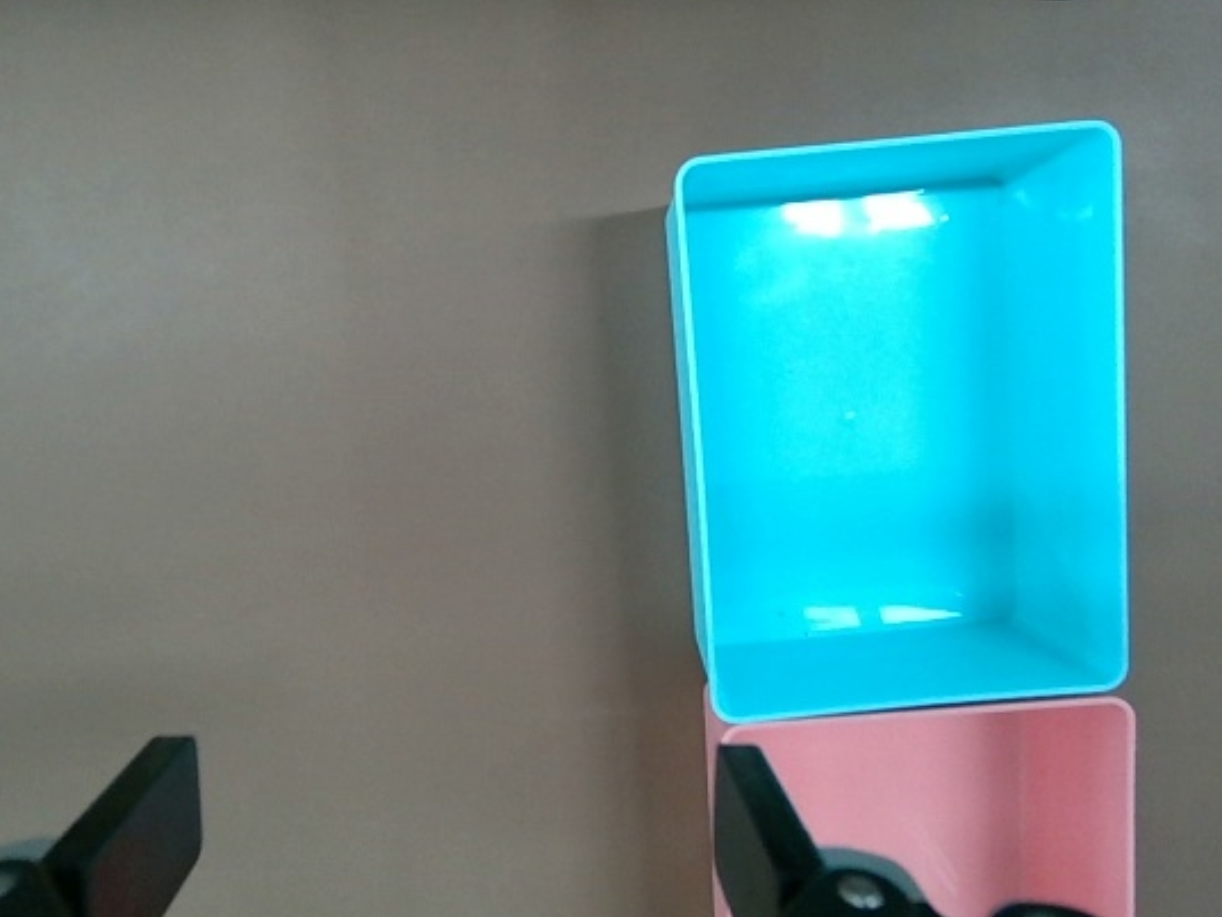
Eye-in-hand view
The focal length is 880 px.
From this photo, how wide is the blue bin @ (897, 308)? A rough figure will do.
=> 24 cm
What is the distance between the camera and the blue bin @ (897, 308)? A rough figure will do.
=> 58 cm
